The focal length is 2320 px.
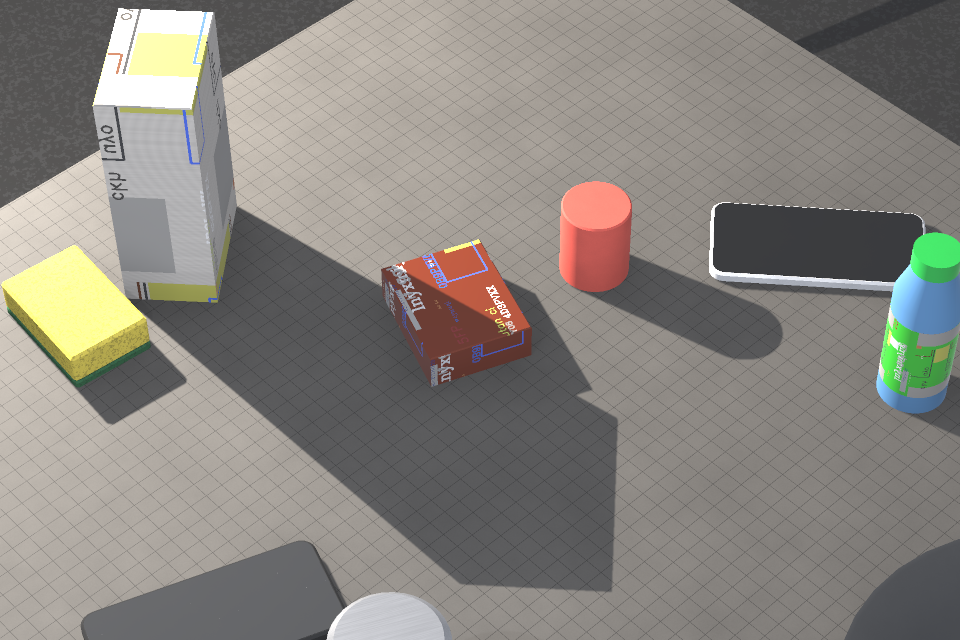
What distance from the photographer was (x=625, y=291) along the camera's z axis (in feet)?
5.070

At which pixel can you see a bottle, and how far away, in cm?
(922, 327), 141.4 cm

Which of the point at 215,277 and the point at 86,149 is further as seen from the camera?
the point at 86,149

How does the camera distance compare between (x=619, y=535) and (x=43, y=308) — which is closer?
(x=619, y=535)

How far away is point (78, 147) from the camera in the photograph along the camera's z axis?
9.151ft

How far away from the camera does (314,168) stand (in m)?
1.628

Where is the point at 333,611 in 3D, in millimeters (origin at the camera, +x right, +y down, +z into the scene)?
(-86, 171, 1361)

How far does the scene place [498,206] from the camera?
1.601m

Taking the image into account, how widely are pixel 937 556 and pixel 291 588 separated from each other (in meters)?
0.382

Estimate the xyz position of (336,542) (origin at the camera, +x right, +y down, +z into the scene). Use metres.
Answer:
(-0.087, 0.135, 1.405)

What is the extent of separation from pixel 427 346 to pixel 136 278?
0.204 metres

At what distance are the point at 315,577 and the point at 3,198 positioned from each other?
146.0 cm

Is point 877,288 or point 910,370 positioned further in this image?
point 877,288

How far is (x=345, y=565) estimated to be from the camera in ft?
4.572

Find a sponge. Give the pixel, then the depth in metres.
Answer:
(76, 316), 1.494 metres

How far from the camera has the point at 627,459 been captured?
1448 mm

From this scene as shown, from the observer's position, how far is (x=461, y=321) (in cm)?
149.0

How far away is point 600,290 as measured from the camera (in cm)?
154.3
